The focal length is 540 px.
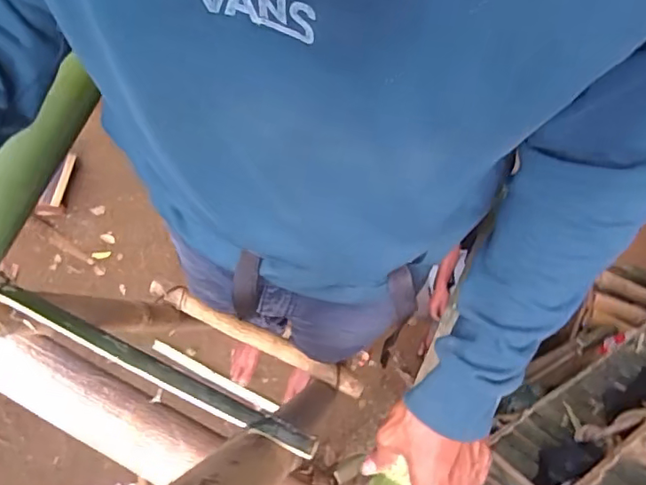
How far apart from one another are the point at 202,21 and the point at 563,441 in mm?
1487

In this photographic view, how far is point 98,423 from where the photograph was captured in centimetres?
54.6

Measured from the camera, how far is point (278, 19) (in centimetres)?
23.2

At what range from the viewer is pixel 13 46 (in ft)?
1.21

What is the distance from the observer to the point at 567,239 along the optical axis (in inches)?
14.53

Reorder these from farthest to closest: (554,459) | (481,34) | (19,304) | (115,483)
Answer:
(115,483) > (554,459) > (19,304) > (481,34)

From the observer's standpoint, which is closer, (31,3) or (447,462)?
(31,3)

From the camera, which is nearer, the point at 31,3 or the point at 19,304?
the point at 31,3

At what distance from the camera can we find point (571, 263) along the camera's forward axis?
37.7 cm

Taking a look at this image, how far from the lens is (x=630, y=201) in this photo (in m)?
0.35

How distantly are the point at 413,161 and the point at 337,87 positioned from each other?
0.07m

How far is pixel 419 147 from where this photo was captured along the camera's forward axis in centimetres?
28.6

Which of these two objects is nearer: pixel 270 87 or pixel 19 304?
pixel 270 87

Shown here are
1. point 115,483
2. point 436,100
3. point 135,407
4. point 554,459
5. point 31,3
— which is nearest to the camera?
point 436,100

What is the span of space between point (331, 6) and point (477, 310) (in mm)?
276

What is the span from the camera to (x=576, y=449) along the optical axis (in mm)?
1393

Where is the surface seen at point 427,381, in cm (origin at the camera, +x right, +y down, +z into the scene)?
(8.5, 11.3, 44.5)

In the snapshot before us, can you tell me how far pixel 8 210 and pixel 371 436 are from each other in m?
2.20

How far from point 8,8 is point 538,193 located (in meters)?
0.38

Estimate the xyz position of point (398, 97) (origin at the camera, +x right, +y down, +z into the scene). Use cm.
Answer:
(3.5, -6.6, 24.8)

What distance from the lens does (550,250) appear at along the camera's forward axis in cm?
37.5

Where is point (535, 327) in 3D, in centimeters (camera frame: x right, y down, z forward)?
(15.6, 6.2, 40.4)

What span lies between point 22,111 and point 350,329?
1.335 feet
